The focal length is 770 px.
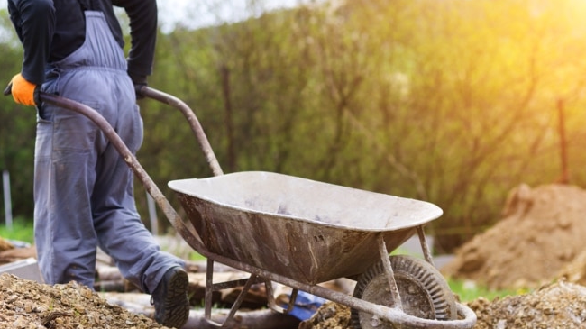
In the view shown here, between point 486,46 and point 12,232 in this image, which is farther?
point 486,46

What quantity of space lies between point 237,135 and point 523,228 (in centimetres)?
340

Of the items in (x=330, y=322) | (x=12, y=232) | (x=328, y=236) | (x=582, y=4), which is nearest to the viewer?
(x=328, y=236)

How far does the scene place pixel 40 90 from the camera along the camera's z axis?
10.7ft

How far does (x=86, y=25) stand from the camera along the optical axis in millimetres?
3419

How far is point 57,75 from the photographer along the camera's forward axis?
11.0 feet

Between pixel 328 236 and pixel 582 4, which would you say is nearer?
pixel 328 236

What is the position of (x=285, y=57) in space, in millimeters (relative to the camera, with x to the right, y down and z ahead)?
(-91, -1268, 9082)

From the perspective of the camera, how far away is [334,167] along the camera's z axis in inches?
368

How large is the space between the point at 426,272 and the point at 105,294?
6.68ft

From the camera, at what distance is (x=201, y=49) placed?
8998 millimetres

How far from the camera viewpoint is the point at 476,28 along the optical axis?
915 cm

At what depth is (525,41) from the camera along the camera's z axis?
9023 mm

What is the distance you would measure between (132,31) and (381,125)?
590cm

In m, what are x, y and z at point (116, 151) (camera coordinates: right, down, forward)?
(-0.81, -0.06, 3.51)

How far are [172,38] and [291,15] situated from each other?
1417 mm

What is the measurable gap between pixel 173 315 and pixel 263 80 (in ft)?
20.0

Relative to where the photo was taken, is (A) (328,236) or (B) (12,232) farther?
(B) (12,232)

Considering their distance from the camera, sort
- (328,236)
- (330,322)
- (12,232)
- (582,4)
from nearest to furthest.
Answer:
(328,236), (330,322), (12,232), (582,4)

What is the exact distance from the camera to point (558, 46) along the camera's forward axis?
354 inches

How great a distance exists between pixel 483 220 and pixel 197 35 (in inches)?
167

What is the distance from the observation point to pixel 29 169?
360 inches

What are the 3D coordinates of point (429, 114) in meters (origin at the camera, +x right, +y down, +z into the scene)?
(1.66, -0.60, 9.42)
